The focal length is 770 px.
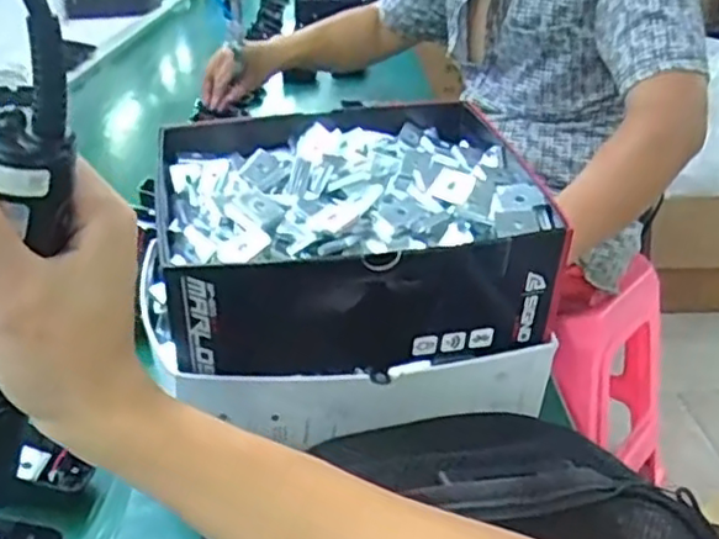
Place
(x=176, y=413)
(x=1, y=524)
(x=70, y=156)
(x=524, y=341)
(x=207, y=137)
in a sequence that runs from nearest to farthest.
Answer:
(x=70, y=156), (x=176, y=413), (x=1, y=524), (x=524, y=341), (x=207, y=137)

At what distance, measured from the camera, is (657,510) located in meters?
0.416

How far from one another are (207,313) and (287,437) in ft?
0.319

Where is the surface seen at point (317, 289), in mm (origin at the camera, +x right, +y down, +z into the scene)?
(-23, 11, 427)

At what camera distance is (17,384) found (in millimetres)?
280

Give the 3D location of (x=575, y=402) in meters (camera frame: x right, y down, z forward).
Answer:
(0.356, 0.220, 1.268)

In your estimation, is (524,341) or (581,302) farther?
(581,302)

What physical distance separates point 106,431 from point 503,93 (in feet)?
2.993

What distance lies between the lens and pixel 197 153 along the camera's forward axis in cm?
56.3

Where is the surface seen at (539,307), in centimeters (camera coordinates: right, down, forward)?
(11.3, 2.4, 48.1)

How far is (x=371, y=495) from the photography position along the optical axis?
322 millimetres

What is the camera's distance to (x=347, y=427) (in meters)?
0.474

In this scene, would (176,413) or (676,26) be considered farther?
(676,26)

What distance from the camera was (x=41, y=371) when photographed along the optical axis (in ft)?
0.916

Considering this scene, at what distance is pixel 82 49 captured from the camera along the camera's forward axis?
167.5 cm

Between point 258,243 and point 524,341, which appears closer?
point 258,243

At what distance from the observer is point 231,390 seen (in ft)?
1.453

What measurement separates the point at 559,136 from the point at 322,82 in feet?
1.905

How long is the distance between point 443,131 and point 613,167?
33.2cm

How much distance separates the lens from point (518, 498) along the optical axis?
36.4cm

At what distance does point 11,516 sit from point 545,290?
0.336 meters

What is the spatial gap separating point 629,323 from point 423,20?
2.010 feet

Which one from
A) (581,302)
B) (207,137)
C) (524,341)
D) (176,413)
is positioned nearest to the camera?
(176,413)
